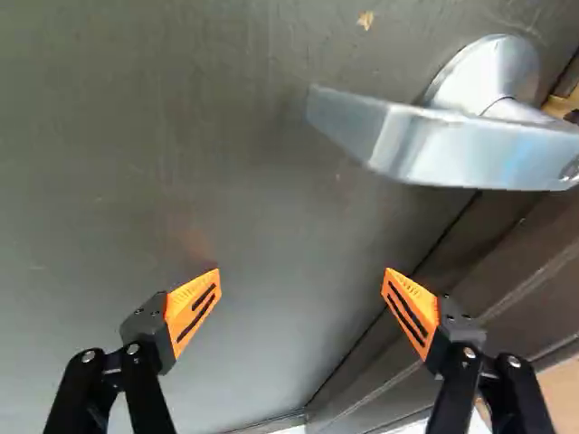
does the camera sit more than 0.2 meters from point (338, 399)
Yes.
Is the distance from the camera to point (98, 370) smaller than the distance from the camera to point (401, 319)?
Yes.
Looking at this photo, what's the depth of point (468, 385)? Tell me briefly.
0.089 meters from the camera.
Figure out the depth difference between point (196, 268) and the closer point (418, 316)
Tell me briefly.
Something like 0.033 meters.
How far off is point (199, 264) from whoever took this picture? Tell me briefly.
0.162 meters from the camera.
